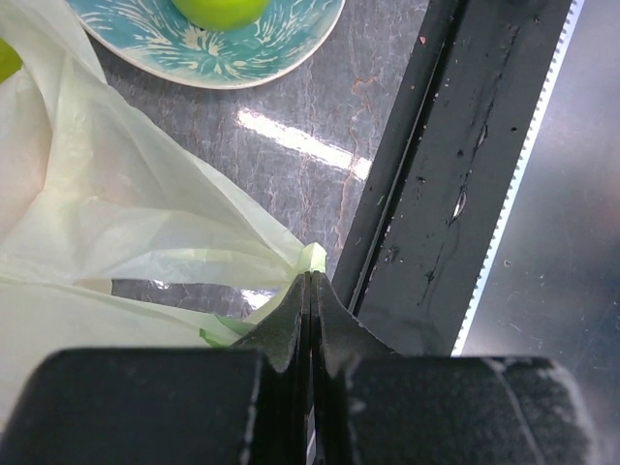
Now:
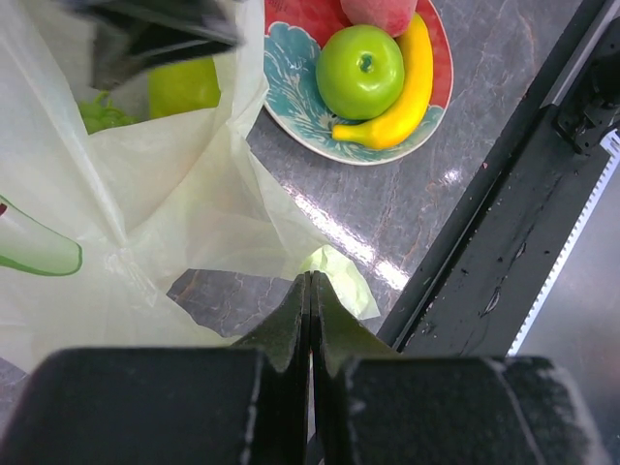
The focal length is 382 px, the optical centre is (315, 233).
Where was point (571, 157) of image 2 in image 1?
[526, 1]
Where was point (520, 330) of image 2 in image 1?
[497, 226]
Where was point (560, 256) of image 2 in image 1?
[530, 129]
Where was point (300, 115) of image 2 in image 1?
[155, 39]
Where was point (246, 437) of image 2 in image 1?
on the gripper
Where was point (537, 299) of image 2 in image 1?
[510, 187]
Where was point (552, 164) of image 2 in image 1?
[505, 15]
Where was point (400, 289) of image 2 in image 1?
[349, 219]
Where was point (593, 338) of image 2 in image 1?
[578, 211]
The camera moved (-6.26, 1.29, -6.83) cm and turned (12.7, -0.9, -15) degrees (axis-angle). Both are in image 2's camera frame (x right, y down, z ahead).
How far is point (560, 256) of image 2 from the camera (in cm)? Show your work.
Same point in image 1: (530, 129)
Lens distortion: small
Corrected for the turn = (530, 129) rotated by (-12.7, 0.9, 15) degrees = (542, 273)
Disparity in x = 542 - 560 = -18 px
Pixels from centre = 542 - 315 = 227 px
Depth = (focal length * move right - pixels from centre * move ahead) / disparity = (382 * (-6.26) - 227 * (-6.83)) / (-18) = (-2391.32 - (-1550.41)) / (-18) = -840.91 / (-18) = 46.7 cm
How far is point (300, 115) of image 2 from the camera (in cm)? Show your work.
Same point in image 1: (155, 39)
Lens distortion: small
Corrected for the turn = (155, 39) rotated by (-12.7, 0.9, 15) degrees = (216, 106)
Disparity in x = 216 - 300 = -84 px
Pixels from centre = 216 - 315 = -99 px
Depth = (focal length * move right - pixels from centre * move ahead) / disparity = (382 * (-6.26) - (-99) * (-6.83)) / (-84) = (-2391.32 - 676.17) / (-84) = -3067.49 / (-84) = 36.5 cm
